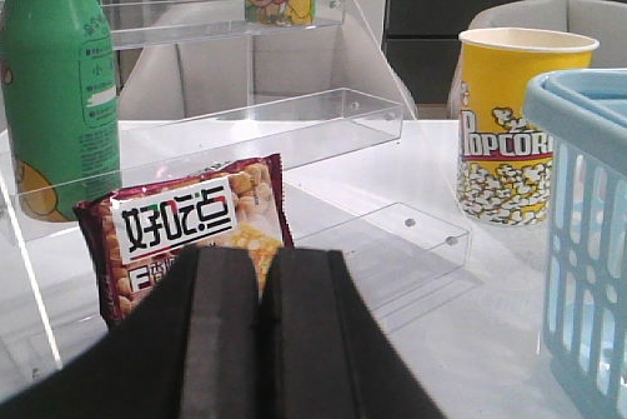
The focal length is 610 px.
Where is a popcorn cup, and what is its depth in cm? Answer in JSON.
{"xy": [511, 124], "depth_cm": 56.3}
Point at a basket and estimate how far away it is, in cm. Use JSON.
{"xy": [600, 194], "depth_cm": 32.5}
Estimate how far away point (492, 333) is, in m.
0.445
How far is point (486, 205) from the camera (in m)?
0.606
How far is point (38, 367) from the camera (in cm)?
40.6
